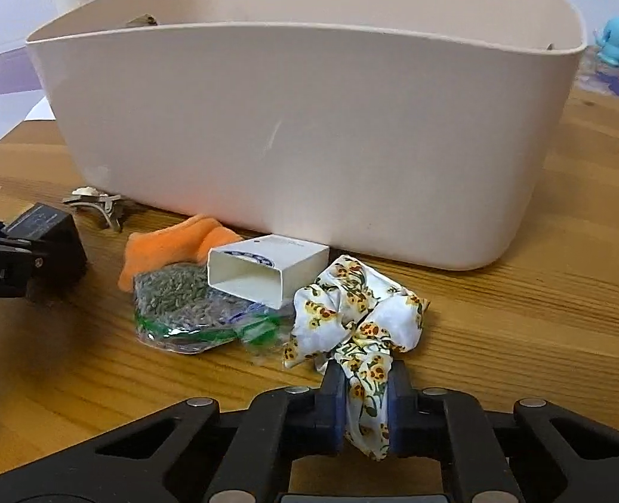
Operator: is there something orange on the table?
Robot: yes, there is
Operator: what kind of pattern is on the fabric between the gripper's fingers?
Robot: it has small yellow and orange flowers with green leaves on white.
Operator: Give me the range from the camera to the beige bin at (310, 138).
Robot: 0.167 metres
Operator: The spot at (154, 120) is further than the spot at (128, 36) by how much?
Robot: 0.032 metres
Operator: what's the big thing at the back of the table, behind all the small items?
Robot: it's a large off-white plastic bin.
